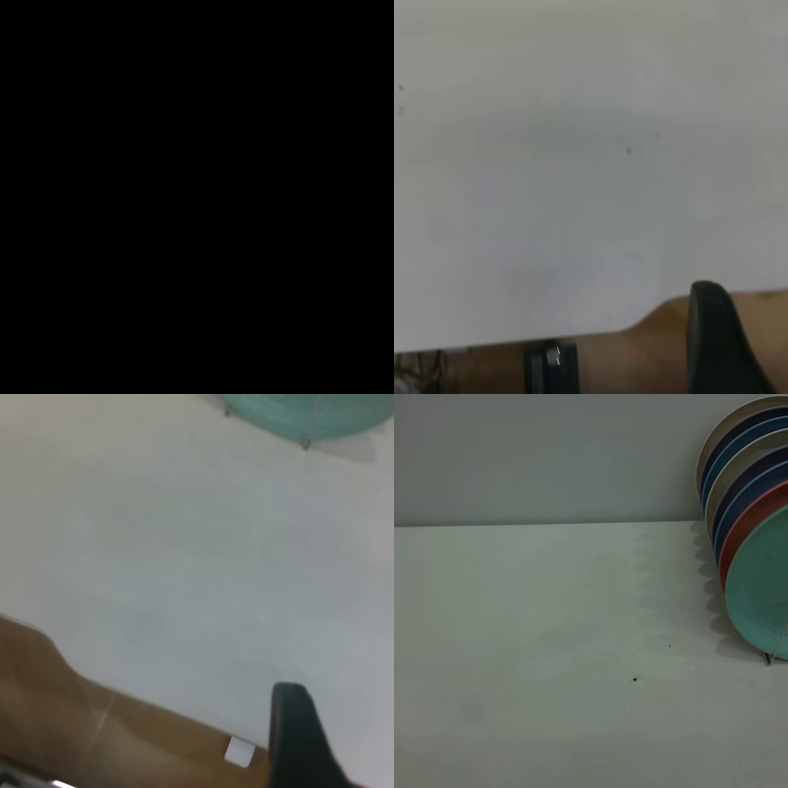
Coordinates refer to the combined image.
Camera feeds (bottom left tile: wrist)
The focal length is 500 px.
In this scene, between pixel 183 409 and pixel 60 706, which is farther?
pixel 60 706

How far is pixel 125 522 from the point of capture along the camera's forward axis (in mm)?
461

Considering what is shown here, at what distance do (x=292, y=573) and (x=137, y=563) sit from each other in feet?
0.465

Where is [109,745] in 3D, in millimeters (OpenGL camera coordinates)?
(-190, -336, -1079)

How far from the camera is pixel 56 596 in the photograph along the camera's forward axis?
43.4cm

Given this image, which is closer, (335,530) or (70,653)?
(70,653)

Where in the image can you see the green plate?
(311, 408)

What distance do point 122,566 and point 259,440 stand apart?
0.614 ft

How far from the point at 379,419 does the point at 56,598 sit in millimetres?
330

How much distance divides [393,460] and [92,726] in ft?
2.738

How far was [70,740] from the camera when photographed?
1.080m

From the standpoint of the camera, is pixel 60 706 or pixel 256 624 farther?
pixel 60 706

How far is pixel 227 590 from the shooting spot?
449mm

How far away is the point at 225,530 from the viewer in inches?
18.37

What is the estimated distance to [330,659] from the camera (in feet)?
1.440

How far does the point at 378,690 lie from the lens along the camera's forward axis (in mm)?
435

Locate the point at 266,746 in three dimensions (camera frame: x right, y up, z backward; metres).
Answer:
(0.057, -0.128, -0.413)

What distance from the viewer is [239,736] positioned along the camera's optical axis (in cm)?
41.3
